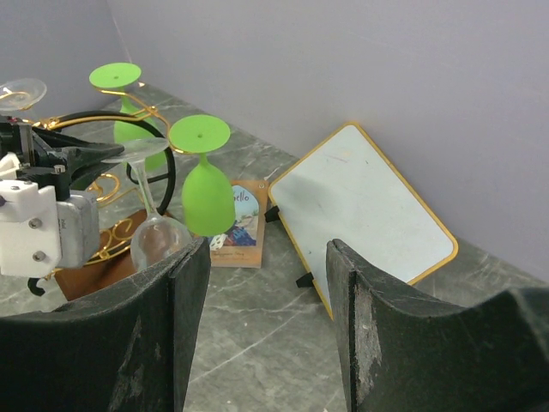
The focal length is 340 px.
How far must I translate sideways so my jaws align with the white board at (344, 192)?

0.109 m right.

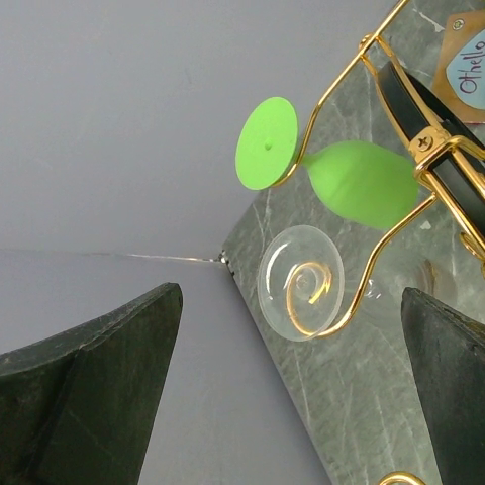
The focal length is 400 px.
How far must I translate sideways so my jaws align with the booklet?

0.202 m right.

